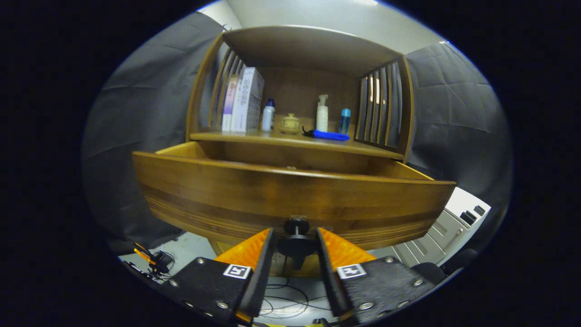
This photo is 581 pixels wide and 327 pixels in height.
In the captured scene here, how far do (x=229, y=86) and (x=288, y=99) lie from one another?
265 millimetres

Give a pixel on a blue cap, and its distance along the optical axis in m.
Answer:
[270, 102], 0.457 m

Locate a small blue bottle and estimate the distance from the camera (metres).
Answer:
[345, 120], 0.514 metres

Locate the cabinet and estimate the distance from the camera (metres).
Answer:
(299, 91), 0.556 metres

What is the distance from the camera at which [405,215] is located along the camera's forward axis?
0.158m

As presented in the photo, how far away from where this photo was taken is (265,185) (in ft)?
0.449

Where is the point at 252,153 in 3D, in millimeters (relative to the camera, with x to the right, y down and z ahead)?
(-140, -61, 476)

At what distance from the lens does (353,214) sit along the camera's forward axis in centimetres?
15.1

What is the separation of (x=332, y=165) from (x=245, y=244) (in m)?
0.437

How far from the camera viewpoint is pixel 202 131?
1.080 ft

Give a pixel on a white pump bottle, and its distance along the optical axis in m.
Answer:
[322, 113], 0.515 m

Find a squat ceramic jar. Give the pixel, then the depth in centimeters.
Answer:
(289, 123), 48.7 centimeters

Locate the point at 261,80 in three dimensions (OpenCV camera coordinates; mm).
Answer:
(-122, -382, 451)

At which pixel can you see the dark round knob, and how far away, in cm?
[295,223], 14.6 cm

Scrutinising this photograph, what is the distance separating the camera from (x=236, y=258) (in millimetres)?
81

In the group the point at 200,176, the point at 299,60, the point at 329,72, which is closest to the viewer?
the point at 200,176

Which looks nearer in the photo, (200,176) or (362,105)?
(200,176)

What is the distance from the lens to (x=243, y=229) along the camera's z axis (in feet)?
0.527

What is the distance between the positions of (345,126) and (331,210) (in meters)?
0.474

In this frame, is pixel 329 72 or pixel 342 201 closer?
pixel 342 201

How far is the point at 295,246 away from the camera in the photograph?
123 millimetres

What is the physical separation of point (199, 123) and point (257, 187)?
0.322m

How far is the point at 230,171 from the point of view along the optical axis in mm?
132
